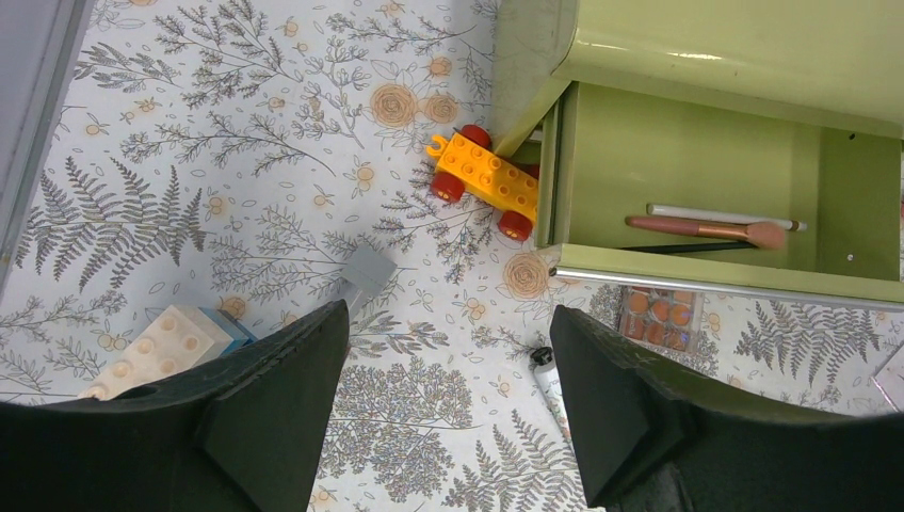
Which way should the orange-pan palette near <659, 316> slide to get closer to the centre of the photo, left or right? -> left
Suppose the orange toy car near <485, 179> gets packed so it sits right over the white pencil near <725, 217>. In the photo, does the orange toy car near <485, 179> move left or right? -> right
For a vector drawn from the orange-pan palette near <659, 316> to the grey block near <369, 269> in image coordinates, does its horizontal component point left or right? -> left
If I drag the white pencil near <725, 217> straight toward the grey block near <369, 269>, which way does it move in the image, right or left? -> left
